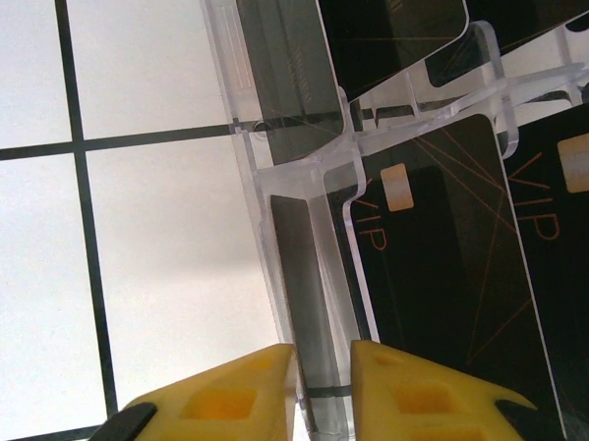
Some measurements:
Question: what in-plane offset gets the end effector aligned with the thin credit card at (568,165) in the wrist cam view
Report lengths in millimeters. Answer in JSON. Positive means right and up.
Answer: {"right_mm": 49, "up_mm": 48}

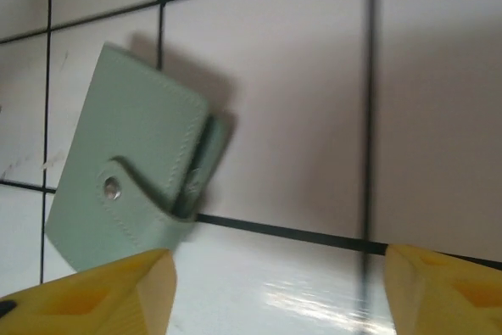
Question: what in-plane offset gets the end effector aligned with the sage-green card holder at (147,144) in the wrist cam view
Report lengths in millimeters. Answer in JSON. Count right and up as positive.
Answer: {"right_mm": -53, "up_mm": 9}

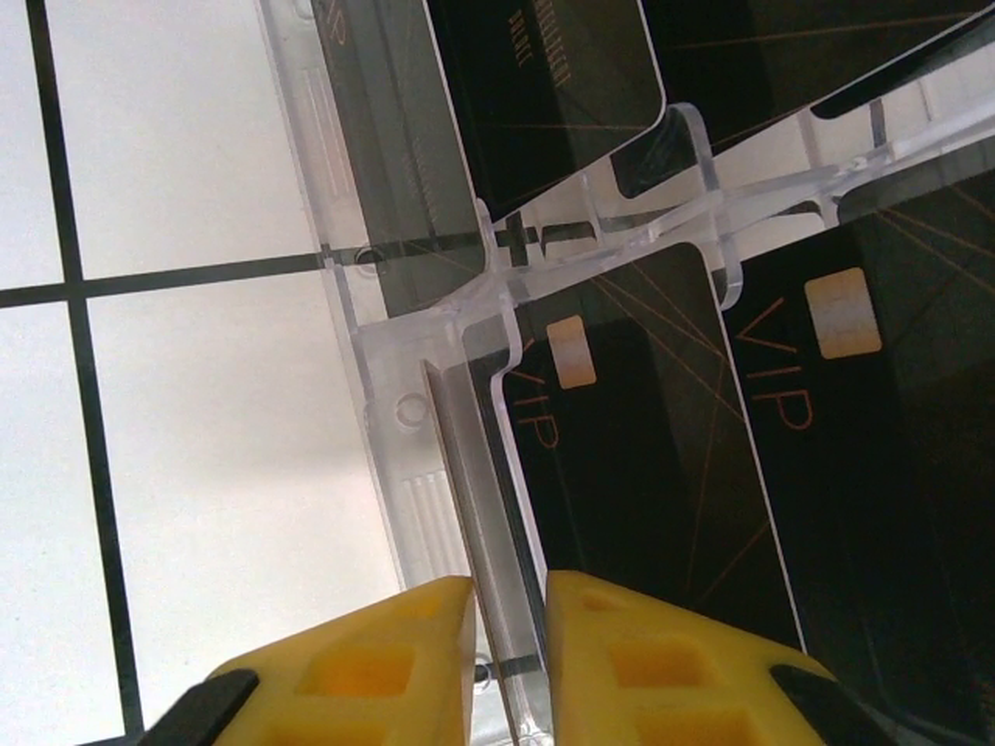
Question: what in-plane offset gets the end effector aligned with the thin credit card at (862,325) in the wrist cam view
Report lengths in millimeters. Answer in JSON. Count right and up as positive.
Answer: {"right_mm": 44, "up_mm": 44}

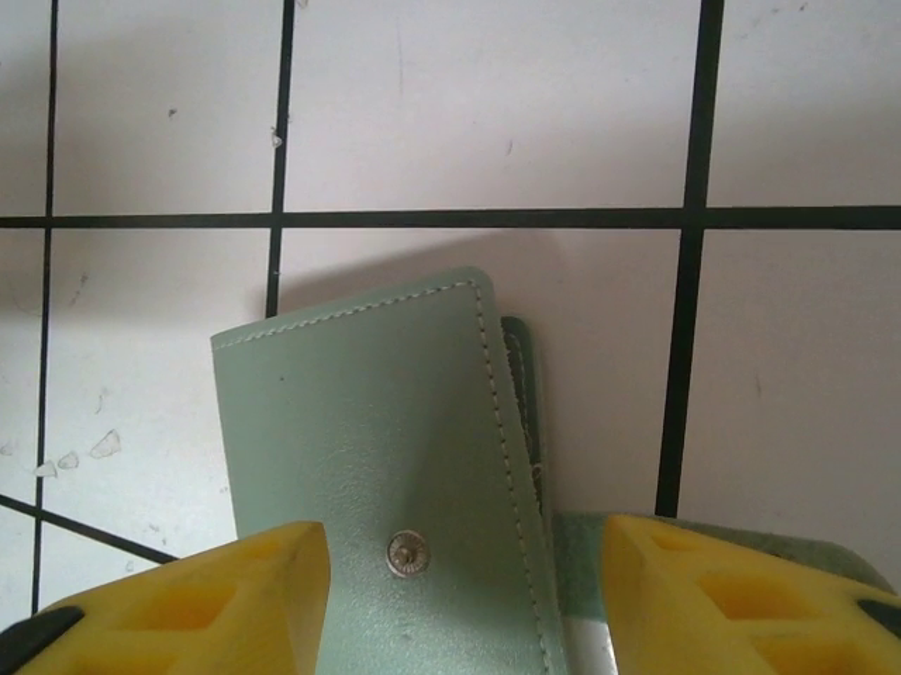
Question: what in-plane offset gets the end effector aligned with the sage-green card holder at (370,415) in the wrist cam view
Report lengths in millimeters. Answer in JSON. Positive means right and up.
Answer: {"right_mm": -18, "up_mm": 10}

